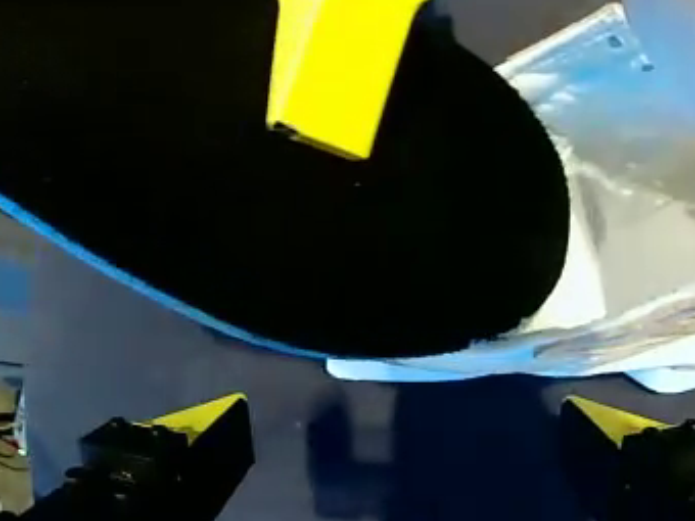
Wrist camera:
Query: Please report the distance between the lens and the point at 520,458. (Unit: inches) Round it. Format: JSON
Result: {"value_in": 7}
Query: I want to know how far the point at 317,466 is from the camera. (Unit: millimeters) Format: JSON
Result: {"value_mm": 194}
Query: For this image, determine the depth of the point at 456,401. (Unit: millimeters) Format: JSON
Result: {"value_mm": 184}
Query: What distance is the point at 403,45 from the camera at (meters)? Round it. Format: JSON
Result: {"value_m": 0.08}
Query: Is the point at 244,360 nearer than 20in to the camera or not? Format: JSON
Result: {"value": true}
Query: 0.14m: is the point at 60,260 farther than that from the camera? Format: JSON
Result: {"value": true}
